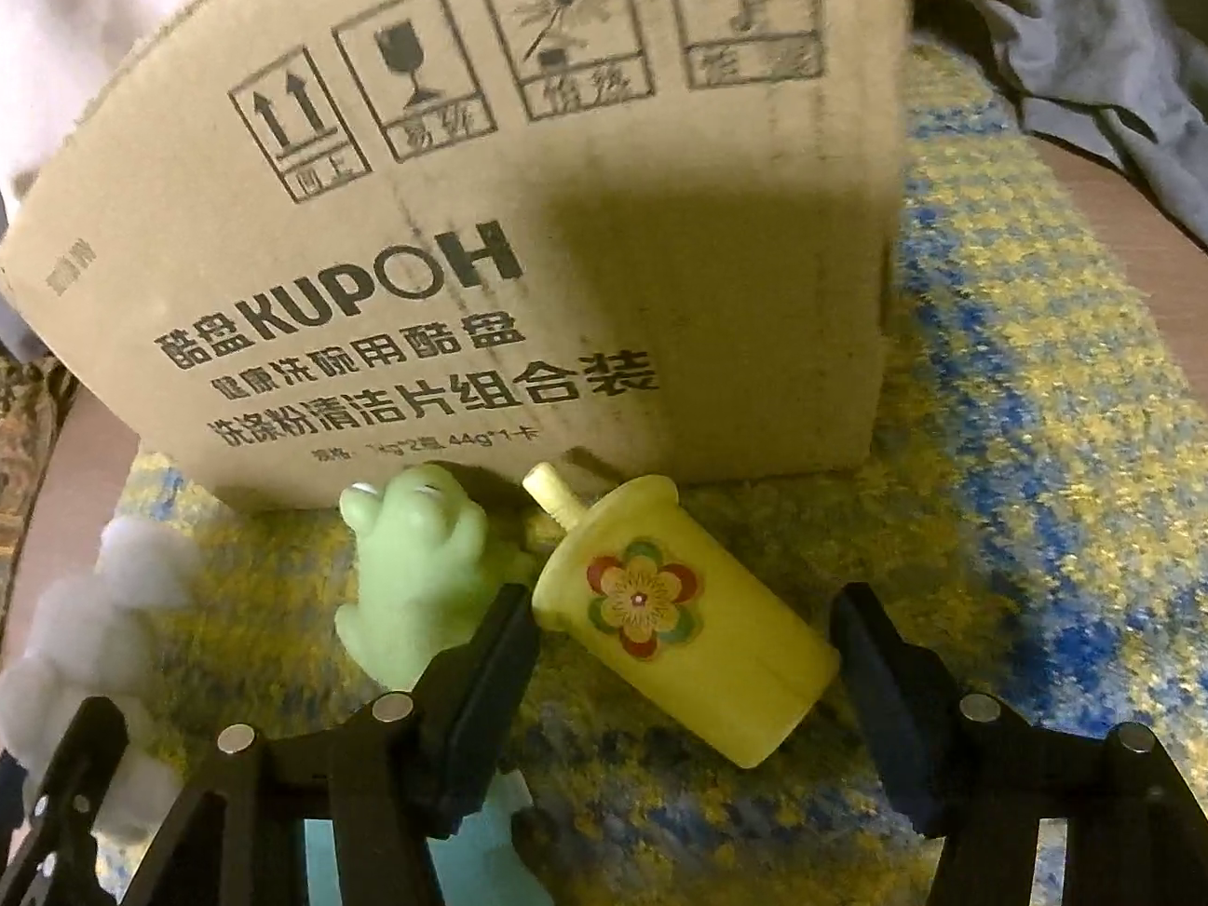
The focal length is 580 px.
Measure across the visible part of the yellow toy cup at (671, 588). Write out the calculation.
True size ≈ 3.2 cm
Edges: (614, 670), (709, 535)
Apparent size = √((709 − 614)² + (670 − 535)²) = 165 px
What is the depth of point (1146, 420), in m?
0.139
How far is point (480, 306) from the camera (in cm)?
9.5
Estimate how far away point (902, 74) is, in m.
0.060
